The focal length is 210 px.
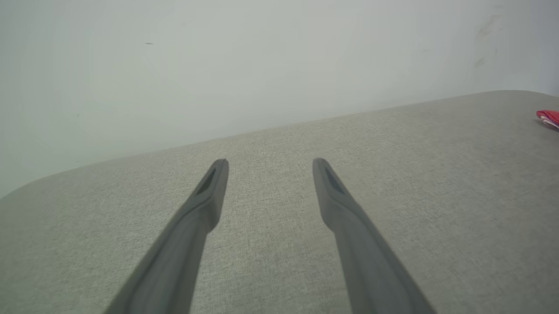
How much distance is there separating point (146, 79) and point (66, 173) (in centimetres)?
23.5

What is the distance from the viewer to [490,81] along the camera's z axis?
2.091 ft

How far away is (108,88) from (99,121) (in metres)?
0.086

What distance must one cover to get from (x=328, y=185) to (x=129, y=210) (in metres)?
0.246

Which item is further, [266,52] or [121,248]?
[266,52]

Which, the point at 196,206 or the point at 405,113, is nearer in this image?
the point at 196,206

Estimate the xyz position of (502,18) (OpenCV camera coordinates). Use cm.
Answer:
(61.0, -36.0, 53.9)

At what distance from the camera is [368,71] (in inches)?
21.43

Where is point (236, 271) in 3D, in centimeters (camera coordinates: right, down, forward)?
(-3.3, 9.5, 16.5)

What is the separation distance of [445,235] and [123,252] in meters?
0.281

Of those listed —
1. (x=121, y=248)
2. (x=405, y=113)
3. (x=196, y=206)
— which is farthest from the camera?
(x=405, y=113)

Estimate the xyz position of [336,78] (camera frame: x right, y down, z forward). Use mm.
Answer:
(144, -181, 537)

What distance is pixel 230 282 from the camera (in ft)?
0.523

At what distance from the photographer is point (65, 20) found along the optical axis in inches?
14.78

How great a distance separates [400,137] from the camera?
307mm

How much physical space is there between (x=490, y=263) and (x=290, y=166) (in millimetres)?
198

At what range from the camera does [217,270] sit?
0.168 meters

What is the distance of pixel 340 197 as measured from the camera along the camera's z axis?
7.9cm

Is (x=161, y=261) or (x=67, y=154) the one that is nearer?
(x=161, y=261)

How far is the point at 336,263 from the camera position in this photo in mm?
163

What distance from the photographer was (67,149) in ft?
1.629

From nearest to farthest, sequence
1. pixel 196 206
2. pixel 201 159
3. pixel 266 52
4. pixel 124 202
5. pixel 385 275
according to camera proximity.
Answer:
pixel 385 275, pixel 196 206, pixel 124 202, pixel 201 159, pixel 266 52

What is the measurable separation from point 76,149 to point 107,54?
256 millimetres
